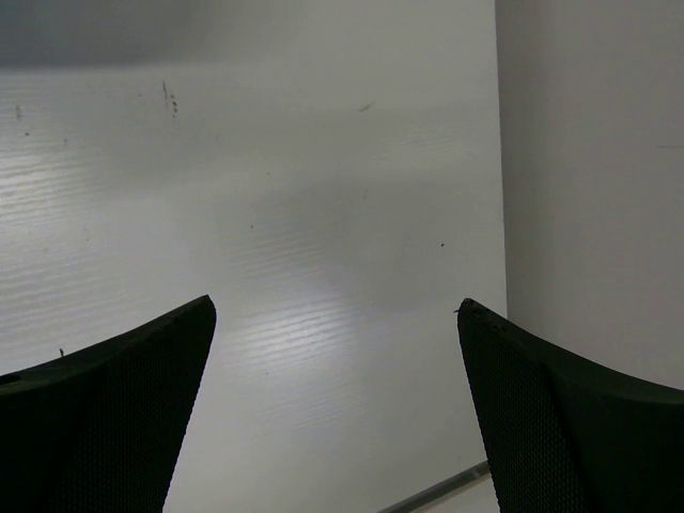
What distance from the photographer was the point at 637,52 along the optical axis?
0.790 ft

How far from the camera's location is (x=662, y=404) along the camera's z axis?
55mm

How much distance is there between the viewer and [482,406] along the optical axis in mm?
122

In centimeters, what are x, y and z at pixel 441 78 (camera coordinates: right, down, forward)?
(6.4, -12.3, 29.3)

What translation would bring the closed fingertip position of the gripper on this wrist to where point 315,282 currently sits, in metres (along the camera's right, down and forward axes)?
(-0.018, 0.001, 0.136)

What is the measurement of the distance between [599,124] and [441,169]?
10.5 cm

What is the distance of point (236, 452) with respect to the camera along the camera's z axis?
0.937 feet

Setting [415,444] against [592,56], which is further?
[415,444]

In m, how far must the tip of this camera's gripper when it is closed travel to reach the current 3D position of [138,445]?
0.073

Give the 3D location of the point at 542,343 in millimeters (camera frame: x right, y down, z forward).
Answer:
(46, 22, 101)

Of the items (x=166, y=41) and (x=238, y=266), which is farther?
(x=238, y=266)

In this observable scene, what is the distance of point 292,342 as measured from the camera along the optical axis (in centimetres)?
28.7

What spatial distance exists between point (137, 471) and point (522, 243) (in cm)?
32.4

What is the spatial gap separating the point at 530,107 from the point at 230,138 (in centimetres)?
22.2

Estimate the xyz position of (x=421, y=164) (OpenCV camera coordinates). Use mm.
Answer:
(50, -64, 300)

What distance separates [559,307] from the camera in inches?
13.34

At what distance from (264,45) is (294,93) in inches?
1.23

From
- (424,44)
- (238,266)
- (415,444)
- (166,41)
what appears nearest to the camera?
(166,41)

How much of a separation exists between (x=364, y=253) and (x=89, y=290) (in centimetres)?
17.0

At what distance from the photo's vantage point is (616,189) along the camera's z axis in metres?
0.272

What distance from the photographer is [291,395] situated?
0.964 feet

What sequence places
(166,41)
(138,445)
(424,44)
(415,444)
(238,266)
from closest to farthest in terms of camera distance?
(138,445) → (166,41) → (238,266) → (424,44) → (415,444)

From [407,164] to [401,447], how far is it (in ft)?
0.743

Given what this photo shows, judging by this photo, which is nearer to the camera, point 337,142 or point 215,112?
point 215,112

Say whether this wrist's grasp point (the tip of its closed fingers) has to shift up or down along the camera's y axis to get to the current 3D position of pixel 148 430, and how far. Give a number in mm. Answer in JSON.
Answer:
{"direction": "down", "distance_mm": 24}

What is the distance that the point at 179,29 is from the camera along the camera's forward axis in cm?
22.6

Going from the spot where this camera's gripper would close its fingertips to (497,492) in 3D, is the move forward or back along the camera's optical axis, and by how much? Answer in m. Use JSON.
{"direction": "back", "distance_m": 0.039}
